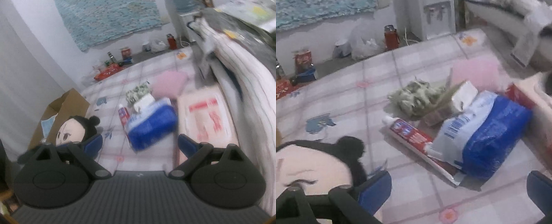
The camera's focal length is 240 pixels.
Looking through the camera, the toothpaste tube near column 410, row 134 is about 12 in away.
Looking at the small white box near column 465, row 95 and the checked bed sheet near column 407, row 68, the camera sits closer to the small white box.
The camera sees point column 281, row 170 at a depth of 8 in.
Looking at point column 510, row 203 and point column 289, row 113, the camera sits closer to point column 510, row 203.
The estimated depth of point column 492, row 113 from the camera is 11 in.
The distance from the camera to point column 484, row 31 is 20 in.
